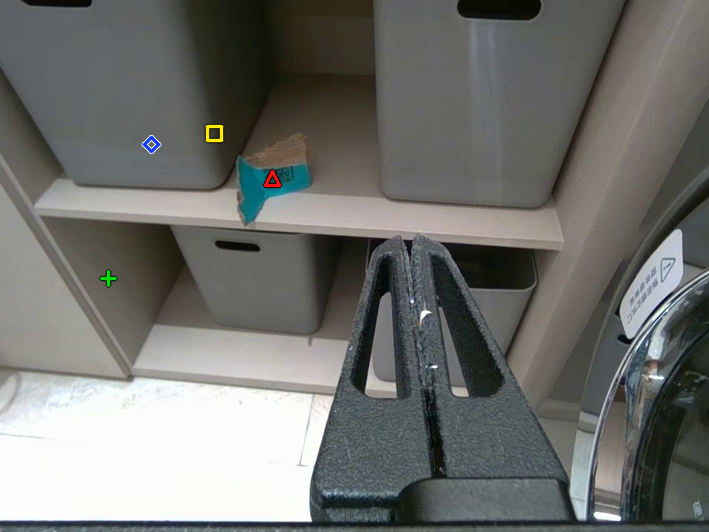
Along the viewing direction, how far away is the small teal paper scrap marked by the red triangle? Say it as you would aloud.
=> six hundred sixty-six millimetres
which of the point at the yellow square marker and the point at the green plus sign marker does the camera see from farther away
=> the point at the green plus sign marker
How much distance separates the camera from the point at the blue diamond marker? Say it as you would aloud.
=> six hundred thirty-five millimetres
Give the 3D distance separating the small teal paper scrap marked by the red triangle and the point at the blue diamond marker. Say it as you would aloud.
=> one hundred sixty-one millimetres
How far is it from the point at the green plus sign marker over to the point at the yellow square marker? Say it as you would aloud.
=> three hundred eighty-eight millimetres
